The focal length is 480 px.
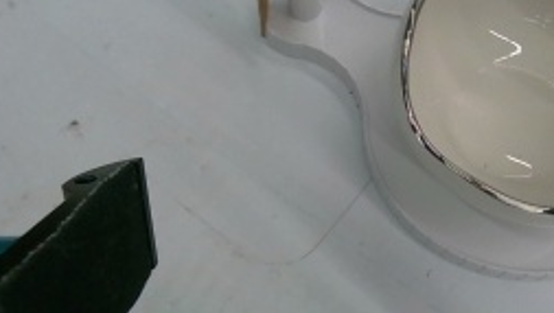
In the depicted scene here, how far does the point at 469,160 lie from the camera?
24.5 cm

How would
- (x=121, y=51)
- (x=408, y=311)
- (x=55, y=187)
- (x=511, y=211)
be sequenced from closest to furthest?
(x=511, y=211), (x=408, y=311), (x=55, y=187), (x=121, y=51)

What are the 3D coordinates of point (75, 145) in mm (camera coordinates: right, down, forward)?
(-119, -7, 296)

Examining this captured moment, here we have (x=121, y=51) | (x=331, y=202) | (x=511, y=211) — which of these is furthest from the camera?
(x=121, y=51)

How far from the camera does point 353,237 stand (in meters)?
0.253

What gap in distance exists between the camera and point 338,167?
0.269 metres

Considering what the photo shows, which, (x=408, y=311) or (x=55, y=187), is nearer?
(x=408, y=311)

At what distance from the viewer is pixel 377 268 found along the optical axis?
9.66 inches

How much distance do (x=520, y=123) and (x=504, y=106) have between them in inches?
0.50

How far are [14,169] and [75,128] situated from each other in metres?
0.041

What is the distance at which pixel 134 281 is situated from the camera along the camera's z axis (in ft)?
0.281

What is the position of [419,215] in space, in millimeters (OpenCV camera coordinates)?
(74, 30, 239)

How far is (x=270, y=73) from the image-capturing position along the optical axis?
0.299 meters

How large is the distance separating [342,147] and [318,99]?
35 millimetres

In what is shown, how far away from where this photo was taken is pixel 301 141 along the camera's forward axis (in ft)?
0.914

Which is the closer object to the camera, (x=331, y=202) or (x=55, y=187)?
(x=331, y=202)

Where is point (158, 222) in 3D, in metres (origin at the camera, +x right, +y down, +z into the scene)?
(-0.064, 0.036, 0.271)

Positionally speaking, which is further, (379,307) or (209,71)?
(209,71)

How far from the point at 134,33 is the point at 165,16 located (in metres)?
0.023

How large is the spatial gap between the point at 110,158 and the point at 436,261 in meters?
0.194

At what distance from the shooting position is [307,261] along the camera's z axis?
0.252 m

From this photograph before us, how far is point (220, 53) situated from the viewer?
0.309m

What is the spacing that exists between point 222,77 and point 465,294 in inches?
7.43
